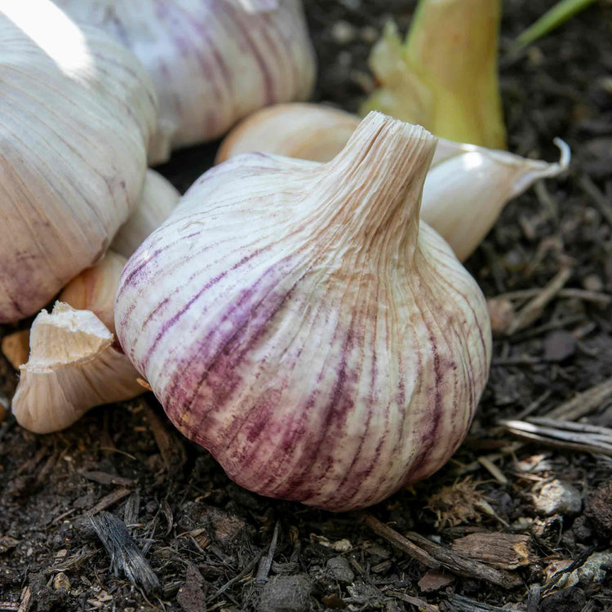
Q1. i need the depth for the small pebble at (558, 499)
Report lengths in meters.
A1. 0.154

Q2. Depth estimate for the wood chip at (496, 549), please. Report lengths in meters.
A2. 0.148

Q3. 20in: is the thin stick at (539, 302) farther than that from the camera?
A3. no

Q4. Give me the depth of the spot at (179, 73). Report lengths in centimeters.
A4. 18.5

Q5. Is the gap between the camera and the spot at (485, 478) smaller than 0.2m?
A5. yes

